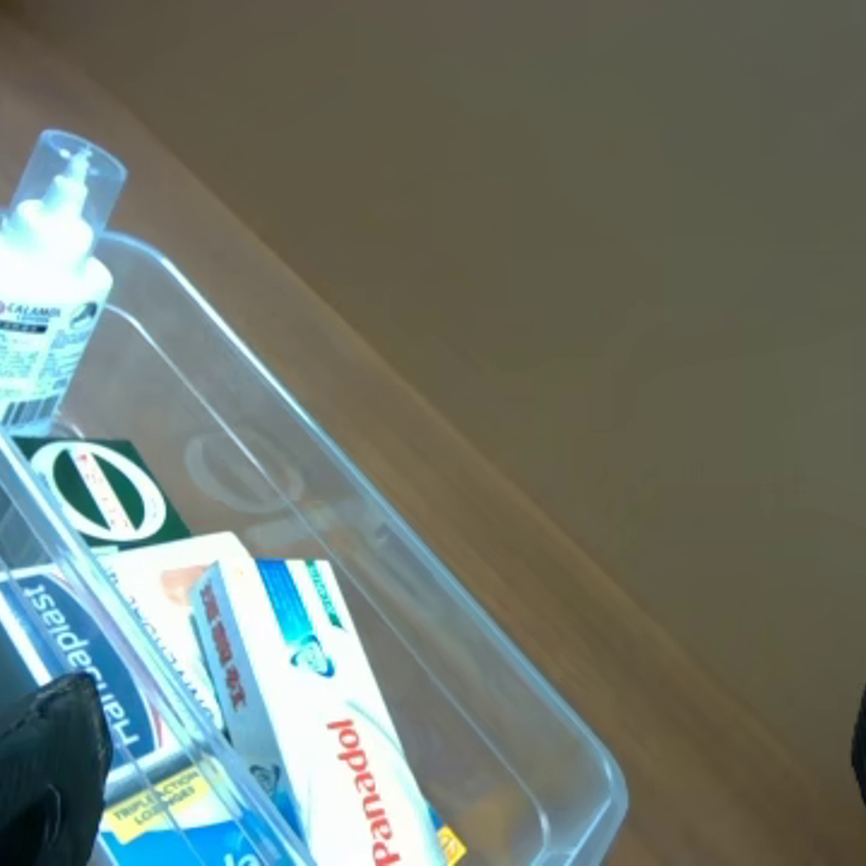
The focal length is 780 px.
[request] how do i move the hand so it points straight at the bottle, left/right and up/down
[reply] 17 centimetres to the left and 0 centimetres up
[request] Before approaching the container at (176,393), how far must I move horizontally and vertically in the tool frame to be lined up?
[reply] 15 centimetres to the left and 6 centimetres down
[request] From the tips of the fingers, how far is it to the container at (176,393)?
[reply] 30 centimetres
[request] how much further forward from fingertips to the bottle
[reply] 20 centimetres
